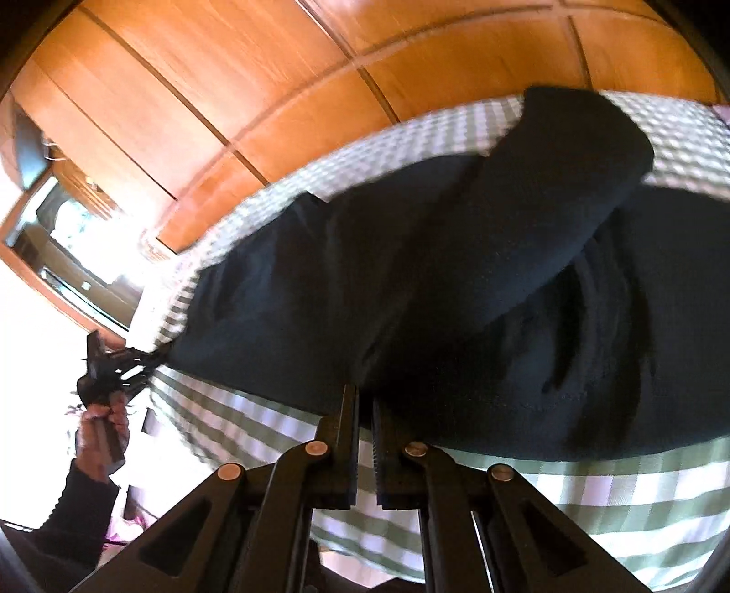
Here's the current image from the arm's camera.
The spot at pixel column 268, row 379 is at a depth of 21.4 centimetres.
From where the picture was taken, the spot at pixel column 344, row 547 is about 13.2 centimetres away.
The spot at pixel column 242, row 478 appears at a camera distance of 6.6 centimetres.
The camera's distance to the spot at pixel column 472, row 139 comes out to 26.8 centimetres.
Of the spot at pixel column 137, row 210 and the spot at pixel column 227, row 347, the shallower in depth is the spot at pixel column 227, row 347.
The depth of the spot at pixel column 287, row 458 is 7.4 centimetres.
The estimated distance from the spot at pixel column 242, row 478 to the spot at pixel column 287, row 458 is 1.5 centimetres.
